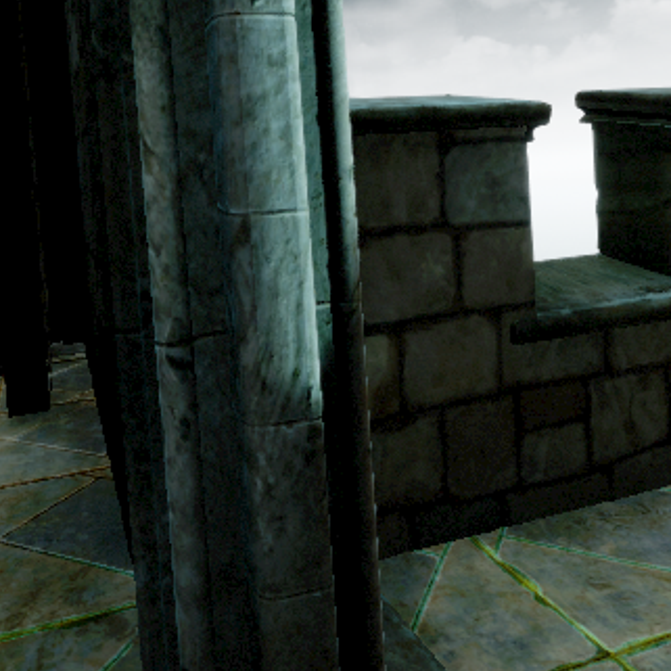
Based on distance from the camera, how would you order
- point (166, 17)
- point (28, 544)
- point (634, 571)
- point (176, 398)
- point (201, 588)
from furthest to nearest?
point (28, 544)
point (634, 571)
point (201, 588)
point (176, 398)
point (166, 17)

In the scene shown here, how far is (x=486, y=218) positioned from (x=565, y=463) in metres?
1.04

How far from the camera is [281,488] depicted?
1.27m

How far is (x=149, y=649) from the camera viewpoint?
149cm

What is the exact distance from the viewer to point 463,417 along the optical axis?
8.89 ft

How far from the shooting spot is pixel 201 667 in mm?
1370

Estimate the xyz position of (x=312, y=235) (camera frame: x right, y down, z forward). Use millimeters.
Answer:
(-50, -204, 1313)

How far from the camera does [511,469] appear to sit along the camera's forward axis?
2.84m

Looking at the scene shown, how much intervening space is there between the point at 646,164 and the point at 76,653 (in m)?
3.05

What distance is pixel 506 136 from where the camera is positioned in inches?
101

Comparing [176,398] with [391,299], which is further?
[391,299]

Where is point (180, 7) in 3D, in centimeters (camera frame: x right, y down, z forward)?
(-28, -60, 112)

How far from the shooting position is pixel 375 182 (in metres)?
2.37

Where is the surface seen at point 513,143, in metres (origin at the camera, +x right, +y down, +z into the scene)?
(0.67, -0.75, 2.58)

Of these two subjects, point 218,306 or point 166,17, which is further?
point 218,306

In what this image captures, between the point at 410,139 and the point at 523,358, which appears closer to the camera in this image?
the point at 410,139

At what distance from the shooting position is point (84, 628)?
7.56 feet

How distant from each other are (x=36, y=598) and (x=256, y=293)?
185 centimetres

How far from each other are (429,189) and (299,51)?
51.5 inches

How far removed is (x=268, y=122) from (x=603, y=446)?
2353mm

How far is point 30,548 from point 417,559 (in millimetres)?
1508

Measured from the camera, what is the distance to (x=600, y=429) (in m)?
2.99

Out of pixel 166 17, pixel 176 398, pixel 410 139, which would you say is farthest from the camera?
pixel 410 139
